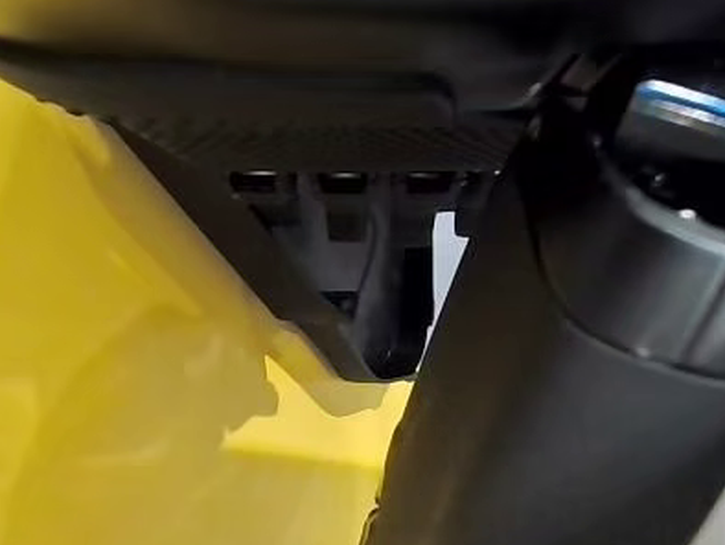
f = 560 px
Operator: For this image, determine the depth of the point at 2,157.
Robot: It's 131mm away.
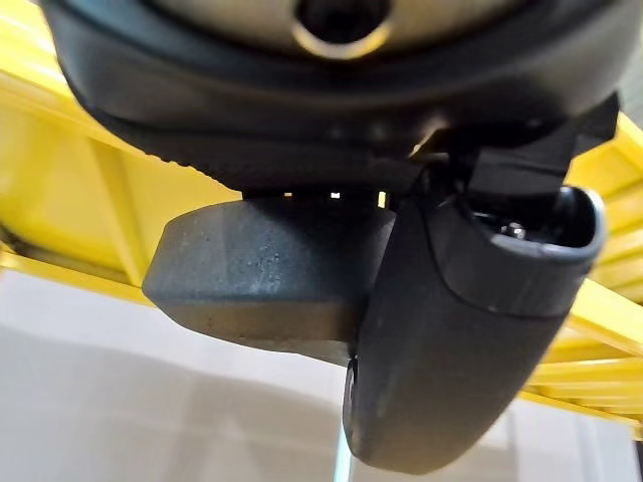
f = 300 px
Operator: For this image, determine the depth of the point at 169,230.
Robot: It's 108mm away.
